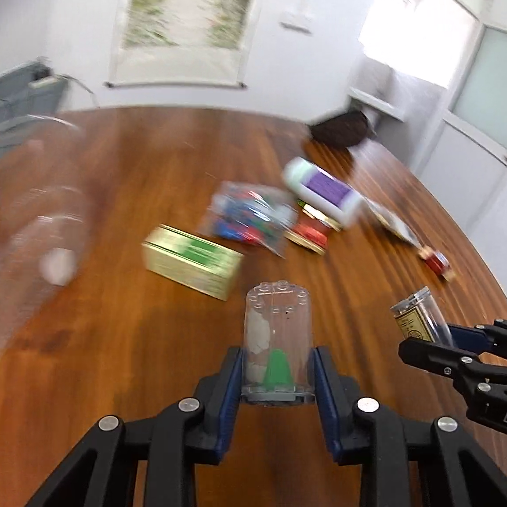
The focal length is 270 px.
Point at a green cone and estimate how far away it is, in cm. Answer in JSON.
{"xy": [278, 372], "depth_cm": 10.1}
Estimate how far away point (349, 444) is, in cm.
6.4
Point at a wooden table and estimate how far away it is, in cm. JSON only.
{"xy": [142, 334], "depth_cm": 18.1}
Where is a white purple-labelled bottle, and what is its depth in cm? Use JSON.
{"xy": [324, 193], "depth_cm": 30.7}
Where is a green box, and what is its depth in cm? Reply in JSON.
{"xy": [190, 262], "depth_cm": 19.9}
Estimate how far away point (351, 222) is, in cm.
35.0
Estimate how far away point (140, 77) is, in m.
0.995
